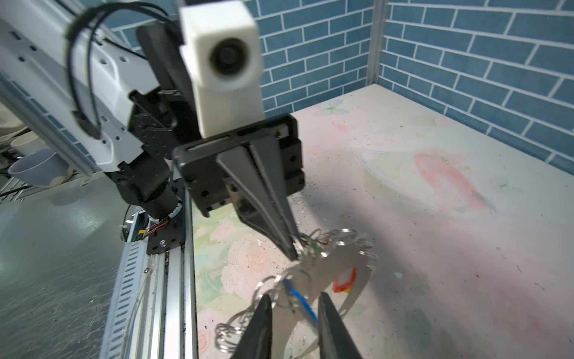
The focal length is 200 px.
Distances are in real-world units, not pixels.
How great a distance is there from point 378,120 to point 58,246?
840 millimetres

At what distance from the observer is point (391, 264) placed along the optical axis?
1.043 ft

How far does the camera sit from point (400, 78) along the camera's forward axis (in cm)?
69.9

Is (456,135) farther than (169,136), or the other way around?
(456,135)

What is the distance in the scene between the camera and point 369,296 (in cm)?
29.3

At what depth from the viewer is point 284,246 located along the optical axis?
0.114m

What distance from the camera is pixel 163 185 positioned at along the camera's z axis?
16.17 inches

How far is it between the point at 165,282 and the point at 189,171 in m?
0.323

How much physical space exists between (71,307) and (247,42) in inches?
19.97

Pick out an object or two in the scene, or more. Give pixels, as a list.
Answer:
- keyring (329, 264)
- blue key (300, 298)

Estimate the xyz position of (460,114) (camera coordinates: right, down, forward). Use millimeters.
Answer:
(466, -190, 560)

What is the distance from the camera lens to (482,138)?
0.482 m

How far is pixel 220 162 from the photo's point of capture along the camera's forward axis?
127mm

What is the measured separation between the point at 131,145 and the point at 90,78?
143 mm

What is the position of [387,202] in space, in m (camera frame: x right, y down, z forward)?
(0.188, 0.026, 0.398)

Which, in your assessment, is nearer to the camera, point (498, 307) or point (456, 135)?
point (498, 307)

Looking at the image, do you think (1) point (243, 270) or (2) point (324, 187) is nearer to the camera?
(1) point (243, 270)

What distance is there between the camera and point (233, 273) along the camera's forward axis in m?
0.345
